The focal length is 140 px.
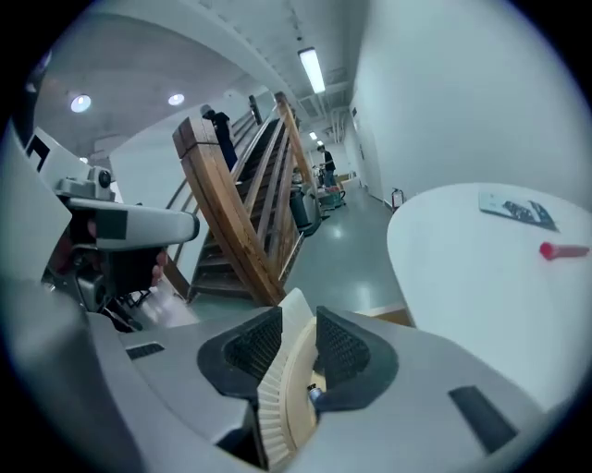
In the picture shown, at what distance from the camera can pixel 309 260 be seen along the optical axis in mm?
1597

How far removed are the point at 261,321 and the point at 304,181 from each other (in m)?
2.667

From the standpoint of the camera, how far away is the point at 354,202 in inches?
118.12

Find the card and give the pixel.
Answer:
(519, 211)

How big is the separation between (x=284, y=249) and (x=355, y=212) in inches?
66.20

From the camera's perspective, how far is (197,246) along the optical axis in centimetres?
174.6

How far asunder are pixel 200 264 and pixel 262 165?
154.1cm

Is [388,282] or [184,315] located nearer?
[388,282]

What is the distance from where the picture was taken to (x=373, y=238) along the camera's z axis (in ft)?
5.130

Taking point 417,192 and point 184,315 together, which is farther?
point 184,315

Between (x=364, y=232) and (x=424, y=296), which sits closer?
(x=424, y=296)

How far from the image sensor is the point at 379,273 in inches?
42.58

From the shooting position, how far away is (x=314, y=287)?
1.200 meters

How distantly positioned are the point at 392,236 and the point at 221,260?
1.763m

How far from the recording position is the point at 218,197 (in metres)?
0.579

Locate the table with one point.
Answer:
[482, 285]

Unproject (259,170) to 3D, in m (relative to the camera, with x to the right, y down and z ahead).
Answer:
(-0.331, -0.554, 1.036)

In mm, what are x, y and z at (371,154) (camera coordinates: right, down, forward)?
(1300, -1558, 2192)

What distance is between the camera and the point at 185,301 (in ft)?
4.690
